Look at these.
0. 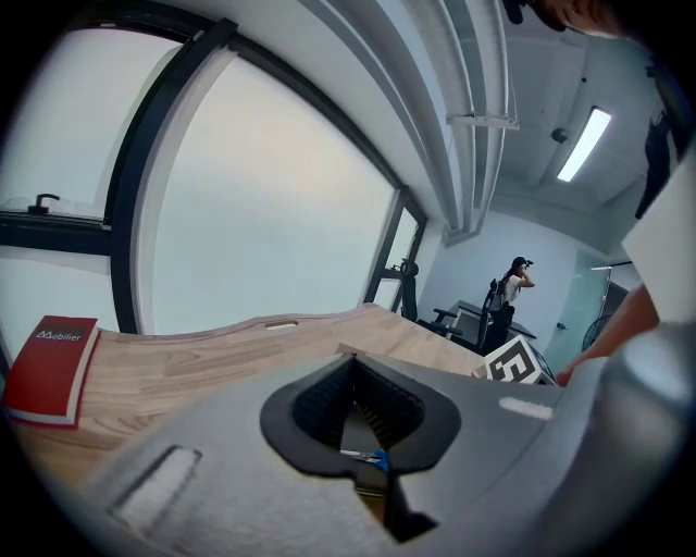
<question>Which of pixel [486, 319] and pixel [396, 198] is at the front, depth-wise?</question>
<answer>That's pixel [396, 198].</answer>
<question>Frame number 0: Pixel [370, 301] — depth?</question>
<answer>That's 1.62 m.</answer>
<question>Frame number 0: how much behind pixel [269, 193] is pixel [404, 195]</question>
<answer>0.77 m.</answer>
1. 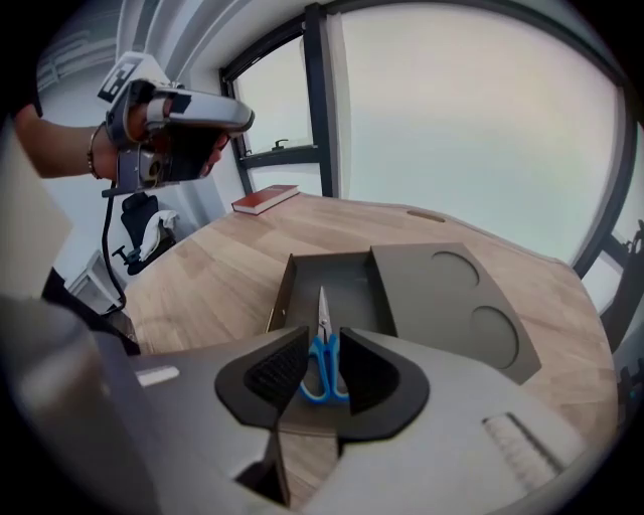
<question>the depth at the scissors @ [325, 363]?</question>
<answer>I'd say 0.16 m.</answer>
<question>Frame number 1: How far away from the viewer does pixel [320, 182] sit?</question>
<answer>I'd say 0.90 m.</answer>
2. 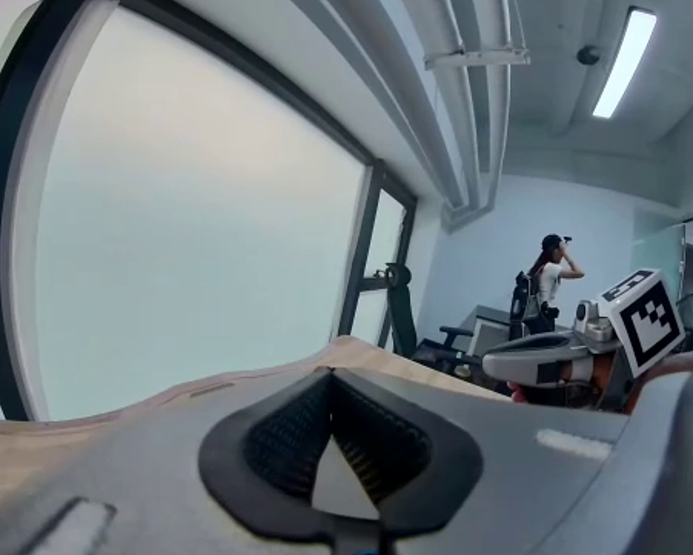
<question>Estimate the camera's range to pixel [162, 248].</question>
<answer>Close to 0.61 m.</answer>
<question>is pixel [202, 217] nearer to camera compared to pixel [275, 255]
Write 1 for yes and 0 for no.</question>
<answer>1</answer>
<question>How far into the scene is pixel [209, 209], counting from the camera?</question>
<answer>It's 0.72 m away.</answer>
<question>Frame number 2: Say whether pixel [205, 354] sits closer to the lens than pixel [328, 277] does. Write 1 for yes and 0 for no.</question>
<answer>1</answer>
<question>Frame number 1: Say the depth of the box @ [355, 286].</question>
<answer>Somewhere near 0.25 m.</answer>
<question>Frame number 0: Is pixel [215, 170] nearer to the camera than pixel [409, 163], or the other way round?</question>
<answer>pixel [215, 170]</answer>
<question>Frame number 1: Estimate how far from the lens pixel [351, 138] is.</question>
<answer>Roughly 0.70 m from the viewpoint.</answer>
